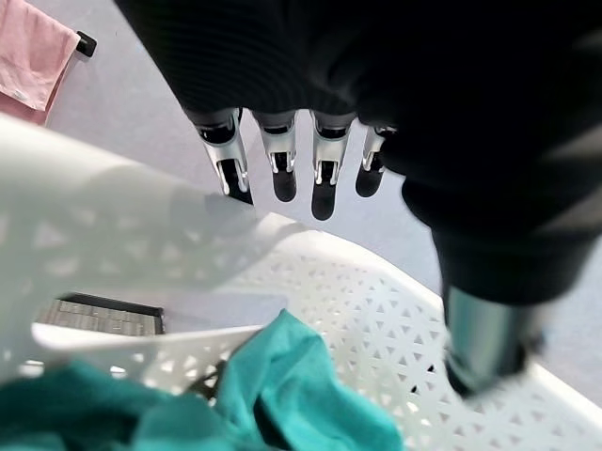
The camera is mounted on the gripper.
depth of pixel column 491, row 366	3.8 inches.
depth of pixel column 340, row 199	26.7 inches.
depth of pixel column 94, row 412	4.3 inches.
depth of pixel column 2, row 386	4.1 inches.
depth of pixel column 524, row 433	5.9 inches.
